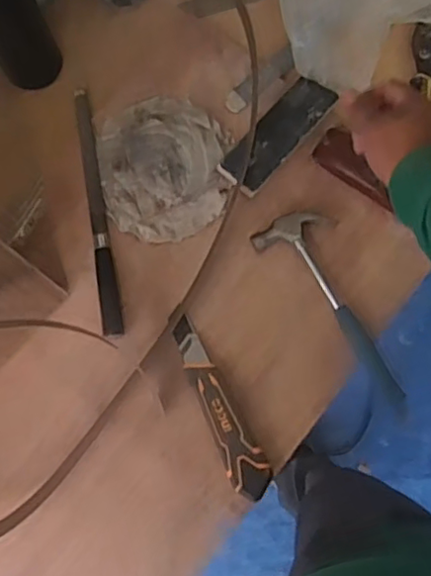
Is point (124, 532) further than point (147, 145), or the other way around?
point (147, 145)

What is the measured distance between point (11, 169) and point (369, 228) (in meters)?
0.448

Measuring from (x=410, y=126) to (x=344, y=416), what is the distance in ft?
2.936

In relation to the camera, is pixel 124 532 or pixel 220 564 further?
pixel 220 564

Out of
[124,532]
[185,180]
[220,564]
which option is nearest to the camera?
[124,532]

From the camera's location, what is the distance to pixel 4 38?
69.3cm

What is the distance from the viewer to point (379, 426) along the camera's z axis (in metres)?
1.315

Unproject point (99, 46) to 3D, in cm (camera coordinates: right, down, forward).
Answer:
(-15.8, -32.8, 81.7)

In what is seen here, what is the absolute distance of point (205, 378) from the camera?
709 millimetres

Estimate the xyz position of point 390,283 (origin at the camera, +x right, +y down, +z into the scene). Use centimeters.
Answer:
(21.3, -0.6, 73.9)

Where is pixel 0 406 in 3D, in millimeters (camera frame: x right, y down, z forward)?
(-250, 137, 716)

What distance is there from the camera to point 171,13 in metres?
0.829

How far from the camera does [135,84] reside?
80.9 cm

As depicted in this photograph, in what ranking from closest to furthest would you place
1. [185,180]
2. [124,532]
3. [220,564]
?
[124,532] < [185,180] < [220,564]

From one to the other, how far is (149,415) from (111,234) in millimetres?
224

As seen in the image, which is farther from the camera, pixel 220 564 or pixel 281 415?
pixel 220 564

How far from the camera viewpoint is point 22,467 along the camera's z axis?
0.708 metres

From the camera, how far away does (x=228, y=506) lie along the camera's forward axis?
0.691 meters

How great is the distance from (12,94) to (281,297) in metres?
0.431

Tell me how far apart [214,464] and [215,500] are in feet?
0.125

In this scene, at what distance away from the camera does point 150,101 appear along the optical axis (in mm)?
781

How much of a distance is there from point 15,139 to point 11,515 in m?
0.451

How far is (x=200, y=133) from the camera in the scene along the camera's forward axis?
30.21 inches
